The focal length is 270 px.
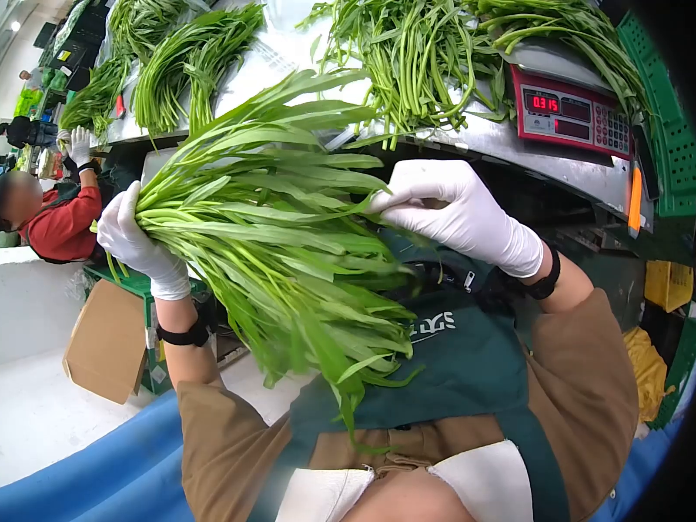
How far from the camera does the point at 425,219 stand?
203mm

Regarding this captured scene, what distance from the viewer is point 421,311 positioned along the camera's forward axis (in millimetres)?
364

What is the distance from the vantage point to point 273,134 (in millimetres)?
170

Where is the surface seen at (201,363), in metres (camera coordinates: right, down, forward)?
(-0.207, 0.151, 0.324)

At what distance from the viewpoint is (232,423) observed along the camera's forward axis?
24.7cm

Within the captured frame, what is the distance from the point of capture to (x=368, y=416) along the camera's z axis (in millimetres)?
227

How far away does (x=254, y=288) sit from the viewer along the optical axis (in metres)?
0.187

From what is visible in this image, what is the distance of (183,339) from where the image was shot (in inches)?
11.95

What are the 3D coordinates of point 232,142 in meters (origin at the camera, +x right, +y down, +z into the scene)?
(-0.078, -0.084, 0.161)

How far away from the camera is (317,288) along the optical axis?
7.85 inches

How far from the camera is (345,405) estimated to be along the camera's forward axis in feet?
0.601
